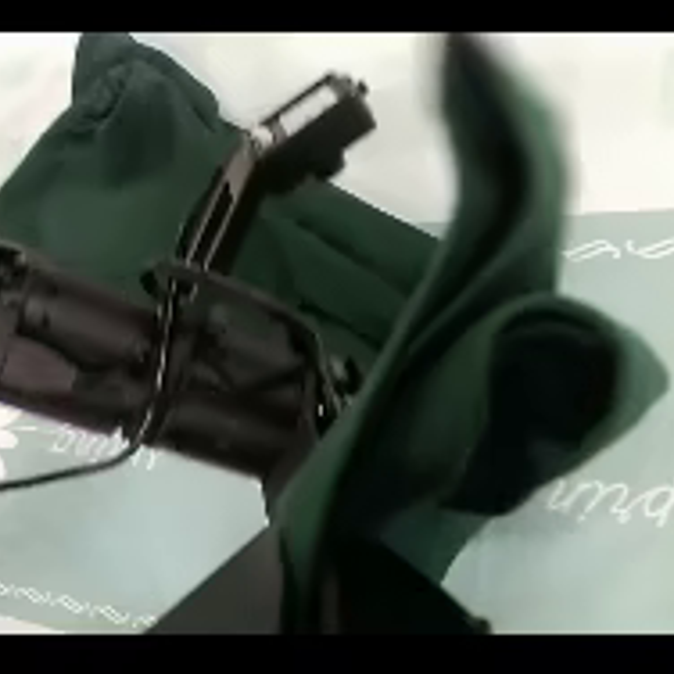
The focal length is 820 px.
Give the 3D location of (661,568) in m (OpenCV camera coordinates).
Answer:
(0.151, 0.108, 0.387)

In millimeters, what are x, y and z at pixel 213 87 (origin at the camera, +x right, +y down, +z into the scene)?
(-80, -160, 535)

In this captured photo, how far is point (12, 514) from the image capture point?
57.5 centimetres

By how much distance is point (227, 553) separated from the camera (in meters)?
0.494

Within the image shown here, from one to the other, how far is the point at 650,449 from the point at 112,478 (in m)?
0.334

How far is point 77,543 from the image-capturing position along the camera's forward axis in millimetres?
546

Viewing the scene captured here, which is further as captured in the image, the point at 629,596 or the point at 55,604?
the point at 55,604

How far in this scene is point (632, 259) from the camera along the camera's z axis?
16.19 inches

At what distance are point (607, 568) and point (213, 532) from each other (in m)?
0.230

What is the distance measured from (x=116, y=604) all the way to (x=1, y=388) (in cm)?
18.6

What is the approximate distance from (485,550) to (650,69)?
25.3 centimetres

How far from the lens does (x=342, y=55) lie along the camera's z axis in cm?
49.7

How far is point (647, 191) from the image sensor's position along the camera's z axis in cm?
41.3

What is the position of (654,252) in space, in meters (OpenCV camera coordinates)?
(0.153, -0.040, 0.408)

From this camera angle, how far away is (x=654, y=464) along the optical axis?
1.295ft

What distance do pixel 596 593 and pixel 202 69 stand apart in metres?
0.392

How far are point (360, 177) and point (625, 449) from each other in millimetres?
209

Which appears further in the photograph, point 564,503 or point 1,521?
point 1,521

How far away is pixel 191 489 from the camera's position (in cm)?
51.1

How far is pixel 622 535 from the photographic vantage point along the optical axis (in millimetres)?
396
